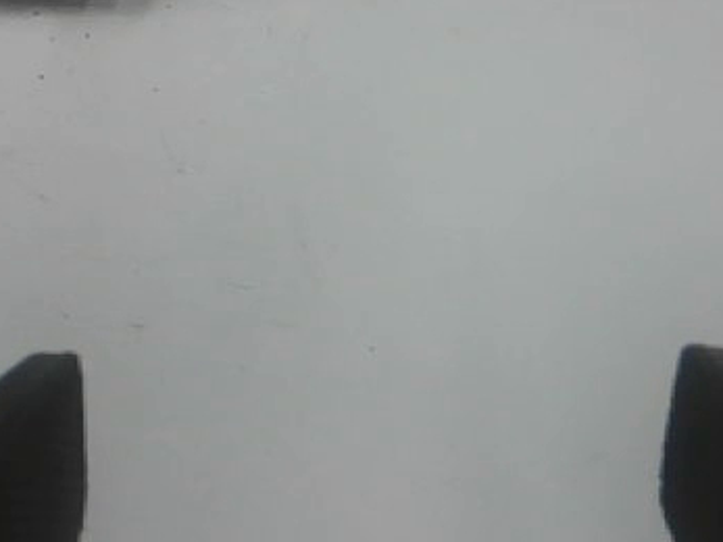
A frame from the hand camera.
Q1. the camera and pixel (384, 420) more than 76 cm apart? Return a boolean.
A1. False

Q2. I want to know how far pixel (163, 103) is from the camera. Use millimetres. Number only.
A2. 490

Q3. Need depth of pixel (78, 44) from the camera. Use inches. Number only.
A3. 20.2

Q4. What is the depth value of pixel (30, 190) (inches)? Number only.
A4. 18.0

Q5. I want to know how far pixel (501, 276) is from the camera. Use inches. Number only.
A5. 17.1

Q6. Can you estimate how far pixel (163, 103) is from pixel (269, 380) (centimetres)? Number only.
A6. 16.0

